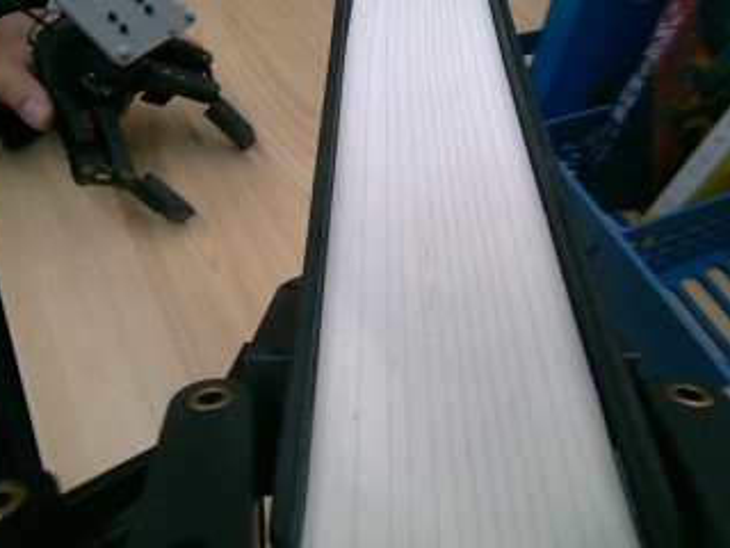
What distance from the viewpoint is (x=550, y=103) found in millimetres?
355

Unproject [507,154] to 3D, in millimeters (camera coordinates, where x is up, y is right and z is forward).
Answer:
(23, 27, 94)

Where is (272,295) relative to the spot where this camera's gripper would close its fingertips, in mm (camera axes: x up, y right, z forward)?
(-7, -70, 207)

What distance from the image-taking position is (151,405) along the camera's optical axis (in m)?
0.282

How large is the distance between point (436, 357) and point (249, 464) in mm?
29

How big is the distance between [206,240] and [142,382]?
10.3cm

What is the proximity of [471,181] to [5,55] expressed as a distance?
1.170 feet

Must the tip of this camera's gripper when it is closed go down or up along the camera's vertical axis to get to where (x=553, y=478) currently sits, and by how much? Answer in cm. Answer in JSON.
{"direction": "down", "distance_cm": 1.9}

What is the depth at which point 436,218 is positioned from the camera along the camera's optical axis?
3.38 inches

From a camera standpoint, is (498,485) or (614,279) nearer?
(498,485)

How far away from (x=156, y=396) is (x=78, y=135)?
162 millimetres

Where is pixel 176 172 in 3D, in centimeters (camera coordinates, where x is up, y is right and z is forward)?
(7.6, -14.1, 37.5)

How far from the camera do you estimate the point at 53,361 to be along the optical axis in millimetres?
293

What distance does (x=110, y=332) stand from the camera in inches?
12.00

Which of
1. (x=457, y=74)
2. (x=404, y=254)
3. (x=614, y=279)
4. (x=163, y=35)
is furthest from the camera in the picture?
(x=163, y=35)

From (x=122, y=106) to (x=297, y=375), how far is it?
32.5 centimetres

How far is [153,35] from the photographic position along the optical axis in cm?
27.7

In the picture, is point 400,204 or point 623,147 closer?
point 400,204

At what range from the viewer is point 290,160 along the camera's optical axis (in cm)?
38.5

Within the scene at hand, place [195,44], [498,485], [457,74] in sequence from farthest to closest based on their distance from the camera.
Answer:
[195,44], [457,74], [498,485]

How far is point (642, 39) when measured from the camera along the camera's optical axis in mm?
328

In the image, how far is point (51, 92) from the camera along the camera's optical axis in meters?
0.299

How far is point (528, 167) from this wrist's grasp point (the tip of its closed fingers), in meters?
0.038

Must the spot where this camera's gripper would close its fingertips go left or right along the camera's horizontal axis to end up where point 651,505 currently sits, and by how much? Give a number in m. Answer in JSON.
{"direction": "right", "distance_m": 0.021}

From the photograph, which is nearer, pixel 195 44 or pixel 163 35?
pixel 163 35

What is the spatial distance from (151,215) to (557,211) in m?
0.326

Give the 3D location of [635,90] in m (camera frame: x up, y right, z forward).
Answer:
(0.104, 0.154, 0.276)
